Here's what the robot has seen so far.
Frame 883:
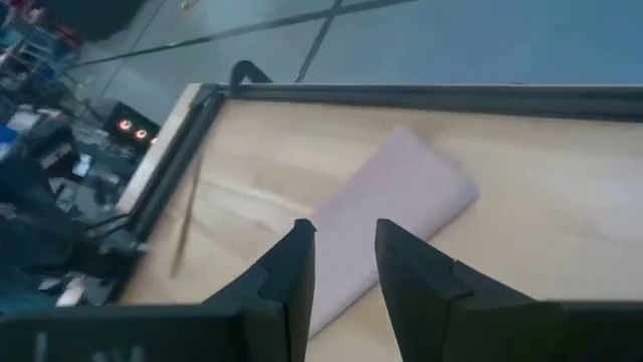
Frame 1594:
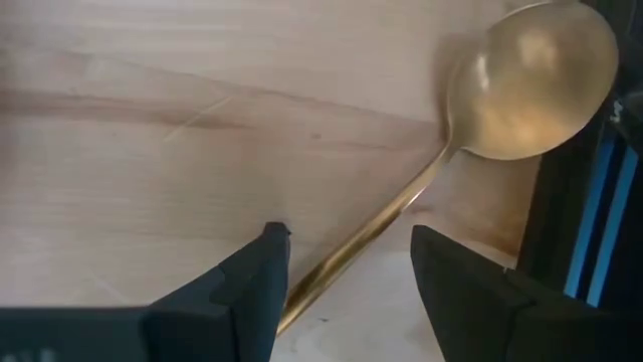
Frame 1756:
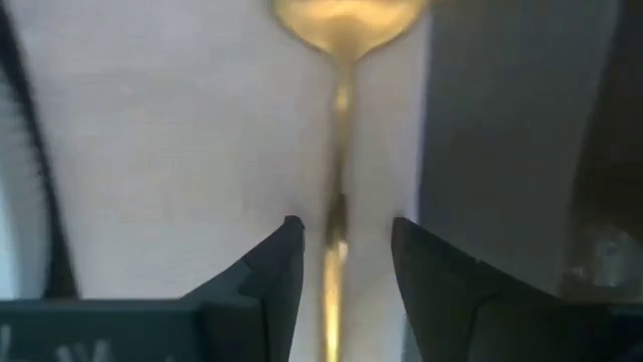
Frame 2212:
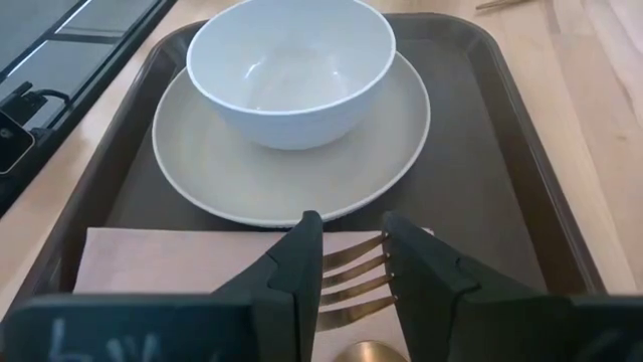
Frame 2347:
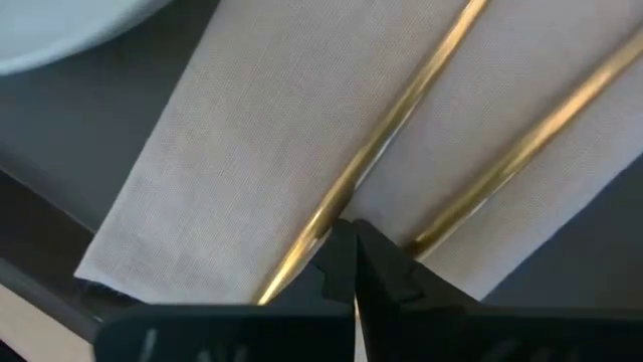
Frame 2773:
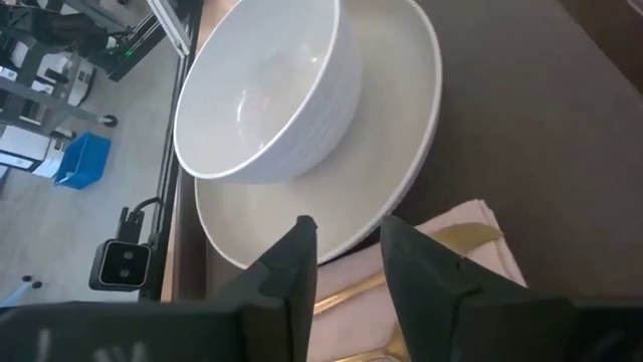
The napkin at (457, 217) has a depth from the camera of 162 mm.
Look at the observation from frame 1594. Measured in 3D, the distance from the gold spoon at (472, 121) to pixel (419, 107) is 18 mm.
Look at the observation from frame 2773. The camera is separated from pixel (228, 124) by 250 mm.
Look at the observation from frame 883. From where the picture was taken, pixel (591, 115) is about 262 mm away.
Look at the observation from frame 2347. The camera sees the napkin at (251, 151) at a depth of 101 mm.
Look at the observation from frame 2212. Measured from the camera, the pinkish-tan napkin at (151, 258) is 222 mm away.
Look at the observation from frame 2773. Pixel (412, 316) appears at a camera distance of 81 mm.
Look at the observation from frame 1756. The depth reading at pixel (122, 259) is 112 mm.
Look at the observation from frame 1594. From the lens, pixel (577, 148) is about 109 mm away.
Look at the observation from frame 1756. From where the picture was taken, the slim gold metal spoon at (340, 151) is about 101 mm away.
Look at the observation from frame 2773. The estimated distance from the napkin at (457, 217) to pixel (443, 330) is 106 mm.
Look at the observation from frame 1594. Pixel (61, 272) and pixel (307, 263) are 65 mm apart.
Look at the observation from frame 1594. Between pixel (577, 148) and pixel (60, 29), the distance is 151 mm.
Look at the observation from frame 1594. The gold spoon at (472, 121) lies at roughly 104 mm from the camera.
